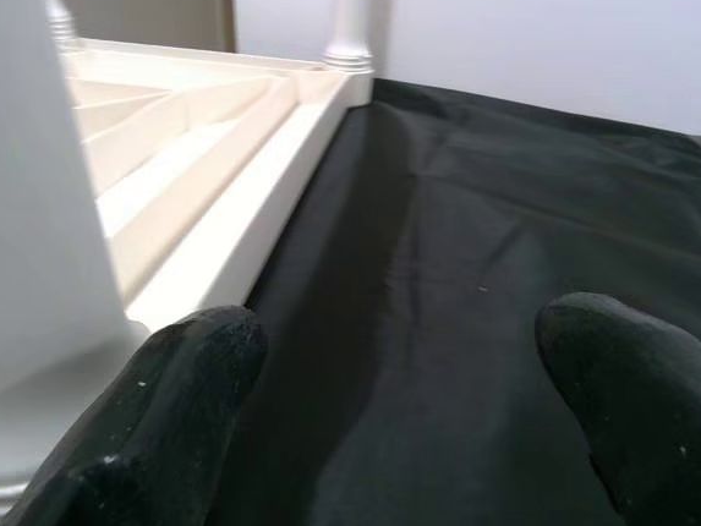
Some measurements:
Q1. Please tell me the depth of the surface at (407, 263) as seen from the camera. Report lengths in centimeters.
A1. 24.9 centimeters

Q2. For the surface at (355, 48) and the surface at (513, 190), whose distance to the camera is larger?
A2. the surface at (355, 48)

Q3. Does the camera see the surface at (390, 456) at a greater distance than the surface at (595, 370)? (yes/no)
A3. yes

